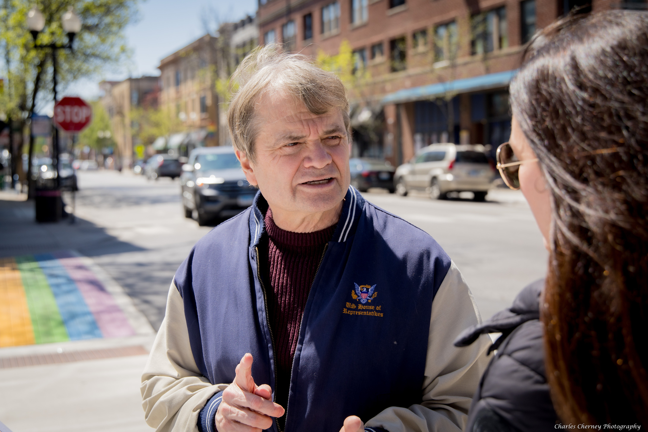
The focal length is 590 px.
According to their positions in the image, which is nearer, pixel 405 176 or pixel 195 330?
pixel 195 330

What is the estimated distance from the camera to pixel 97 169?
78.3m

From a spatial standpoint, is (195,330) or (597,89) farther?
(195,330)

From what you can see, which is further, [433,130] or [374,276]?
[433,130]

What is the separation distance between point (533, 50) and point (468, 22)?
1034 inches

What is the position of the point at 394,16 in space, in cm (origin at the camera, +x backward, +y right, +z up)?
(-3188, 376, 1074)

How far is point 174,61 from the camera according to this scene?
6994 centimetres

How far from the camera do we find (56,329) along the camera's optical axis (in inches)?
229

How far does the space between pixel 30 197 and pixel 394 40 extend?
20.1 m

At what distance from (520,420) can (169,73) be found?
251 ft

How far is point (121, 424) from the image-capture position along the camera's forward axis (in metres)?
3.87

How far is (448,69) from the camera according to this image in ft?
89.0

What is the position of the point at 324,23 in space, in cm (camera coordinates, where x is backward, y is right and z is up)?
(-3875, 2, 1259)

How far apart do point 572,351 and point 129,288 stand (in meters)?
7.22

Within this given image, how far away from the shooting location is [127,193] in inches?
1088

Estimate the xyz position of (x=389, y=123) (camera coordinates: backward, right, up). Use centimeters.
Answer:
(-3306, 368, 513)

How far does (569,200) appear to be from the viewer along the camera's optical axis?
96cm

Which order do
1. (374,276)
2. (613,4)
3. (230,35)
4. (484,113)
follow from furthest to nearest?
(230,35) → (484,113) → (613,4) → (374,276)

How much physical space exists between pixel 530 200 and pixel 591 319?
0.99 feet

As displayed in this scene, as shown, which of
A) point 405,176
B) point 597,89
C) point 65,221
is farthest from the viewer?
point 405,176

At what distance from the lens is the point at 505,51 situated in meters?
25.0

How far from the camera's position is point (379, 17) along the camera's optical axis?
33.1 m

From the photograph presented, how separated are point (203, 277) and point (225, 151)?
13.2 meters
